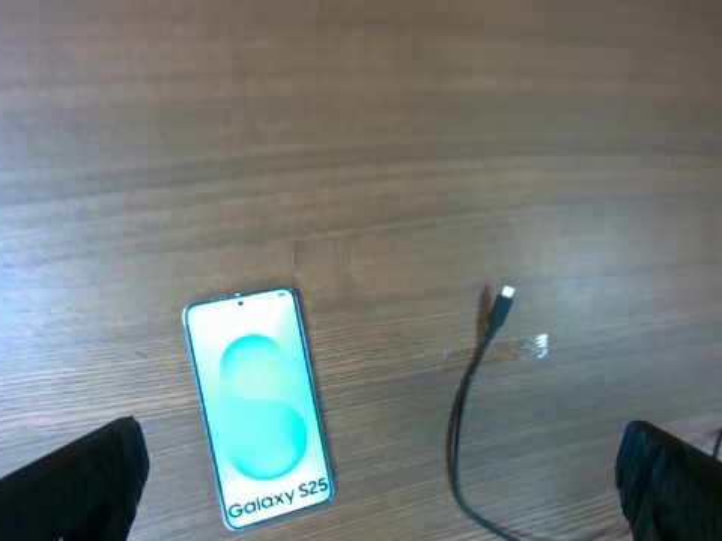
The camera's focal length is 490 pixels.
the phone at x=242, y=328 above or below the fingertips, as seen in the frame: above
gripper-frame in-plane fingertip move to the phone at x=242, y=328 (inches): left by 3.6, then down by 3.7
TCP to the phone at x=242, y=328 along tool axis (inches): 7.4
